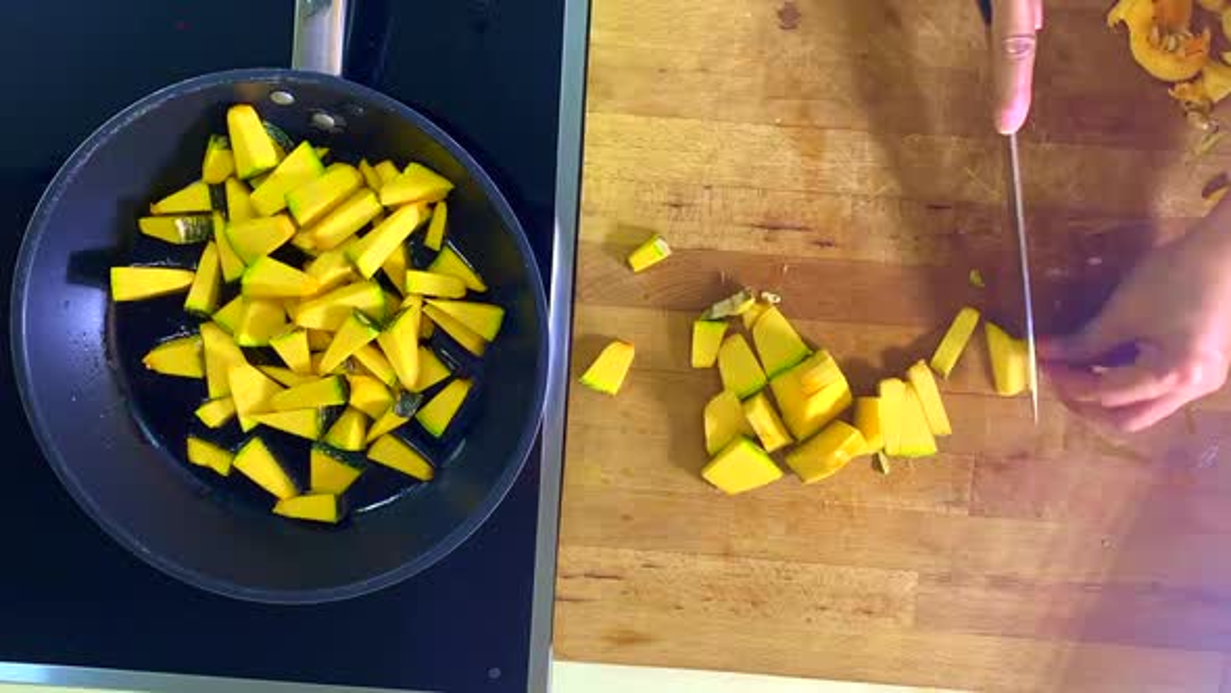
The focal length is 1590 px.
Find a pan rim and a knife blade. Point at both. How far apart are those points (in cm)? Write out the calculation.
Pan rim: pixel (80, 489), depth ≈ 80.8 cm
Knife blade: pixel (1023, 261), depth ≈ 84.5 cm
Difference across the image ≈ 50.2 cm
Depth difference = 84.5 - 80.8 = 3.7 cm
Total distance = sqrt(difference across the image^2 + depth difference^2) = sqrt(50.2^2 + 3.7^2) = 50.3 cm
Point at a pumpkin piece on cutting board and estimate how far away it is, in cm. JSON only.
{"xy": [806, 401], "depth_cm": 84.4}
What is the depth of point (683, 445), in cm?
86.8
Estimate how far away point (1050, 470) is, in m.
0.862
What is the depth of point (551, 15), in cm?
85.9
